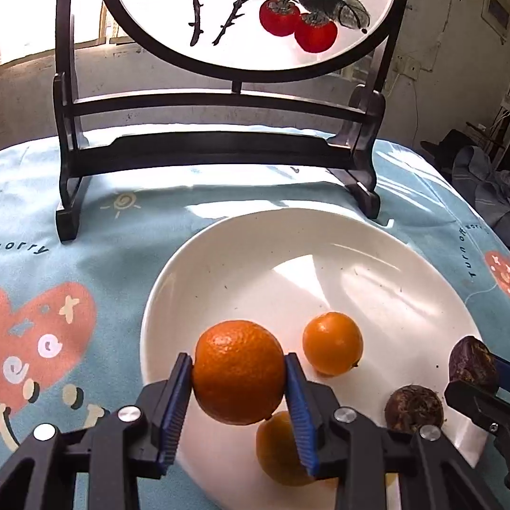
How wide does the smooth orange fruit at pixel (240, 370) measure in cm? Format: JSON
=> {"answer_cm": 3.6}
need distance the large white plate at pixel (279, 268) to the smooth orange fruit at pixel (240, 370)
Give it in cm. Format: JSON
=> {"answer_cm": 14.4}
Which one is more in the foreground, the smooth orange fruit at pixel (240, 370) or the large white plate at pixel (279, 268)? Format: JSON
=> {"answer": "smooth orange fruit"}
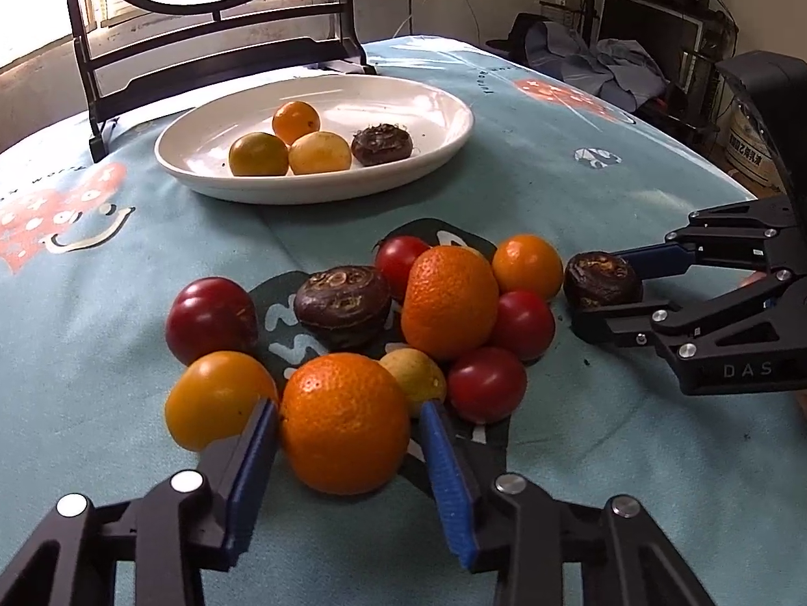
need distance the dark red fruit at pixel (212, 313) to the smooth orange fruit at pixel (345, 410)
Give it in cm. Format: JSON
=> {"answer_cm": 6.9}
Which one is more in the foreground, the bright orange fruit at pixel (526, 261) or the large white plate? Format: JSON
=> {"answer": "bright orange fruit"}
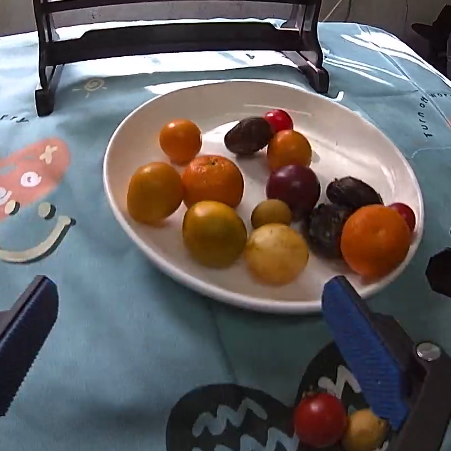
need distance the red tomato at pixel (319, 416) to the orange tomato at pixel (180, 137)
Give it in cm. Format: JSON
=> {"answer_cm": 22.2}
Which one is more in the foreground, the plate at pixel (347, 147) or the red tomato at pixel (319, 416)? Format: JSON
=> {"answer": "red tomato"}
